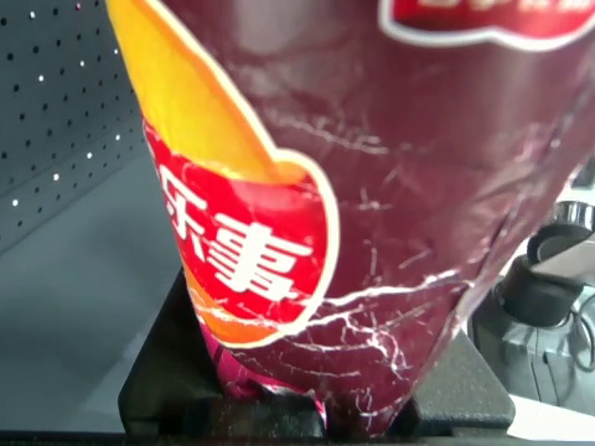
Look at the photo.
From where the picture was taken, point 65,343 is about 28.0 centimeters away.
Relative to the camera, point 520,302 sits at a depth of 43.5 centimeters.
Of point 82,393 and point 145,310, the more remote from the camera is point 145,310.
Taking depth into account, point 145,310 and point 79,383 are 7.7 centimeters apart.
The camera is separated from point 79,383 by 26.2 centimeters.
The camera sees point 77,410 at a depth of 24.8 centimeters.
